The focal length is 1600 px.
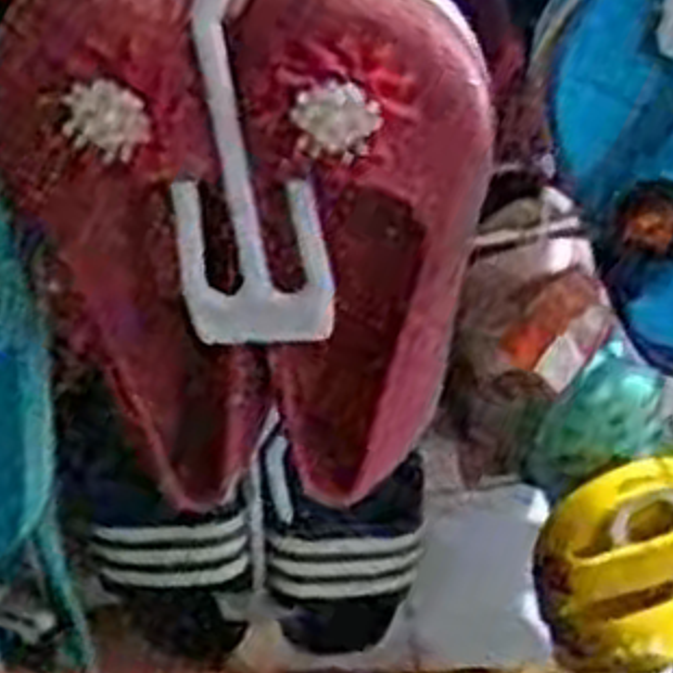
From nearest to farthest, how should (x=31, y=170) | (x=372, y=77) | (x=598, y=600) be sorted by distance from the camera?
(x=372, y=77)
(x=31, y=170)
(x=598, y=600)

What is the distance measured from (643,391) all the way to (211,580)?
212mm

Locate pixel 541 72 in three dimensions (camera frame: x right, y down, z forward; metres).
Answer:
(0.053, -0.068, 0.417)

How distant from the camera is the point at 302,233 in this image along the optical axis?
17.07 inches

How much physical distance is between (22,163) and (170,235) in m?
0.044

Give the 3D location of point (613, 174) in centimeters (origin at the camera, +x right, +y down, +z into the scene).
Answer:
(7.2, -4.2, 42.0)

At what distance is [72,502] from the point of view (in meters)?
0.719

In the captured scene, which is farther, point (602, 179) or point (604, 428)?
point (604, 428)

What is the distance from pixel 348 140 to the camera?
0.405 metres

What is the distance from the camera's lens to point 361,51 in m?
0.394

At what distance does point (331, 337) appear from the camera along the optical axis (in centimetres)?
45.6

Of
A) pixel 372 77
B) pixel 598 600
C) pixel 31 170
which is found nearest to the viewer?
pixel 372 77

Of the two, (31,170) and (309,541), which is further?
(309,541)

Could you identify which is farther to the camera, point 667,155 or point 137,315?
point 137,315

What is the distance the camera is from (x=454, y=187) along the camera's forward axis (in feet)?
1.360

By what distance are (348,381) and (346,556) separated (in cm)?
28.5

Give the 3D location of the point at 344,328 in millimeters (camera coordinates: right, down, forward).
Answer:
(2, -2, 453)

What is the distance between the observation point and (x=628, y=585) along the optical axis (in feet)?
2.213

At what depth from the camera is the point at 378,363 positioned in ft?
1.506

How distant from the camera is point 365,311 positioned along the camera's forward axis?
0.448 meters

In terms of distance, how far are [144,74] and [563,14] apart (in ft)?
0.343

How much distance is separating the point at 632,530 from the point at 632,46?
30.3cm

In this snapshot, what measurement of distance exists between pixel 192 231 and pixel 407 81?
0.076 metres
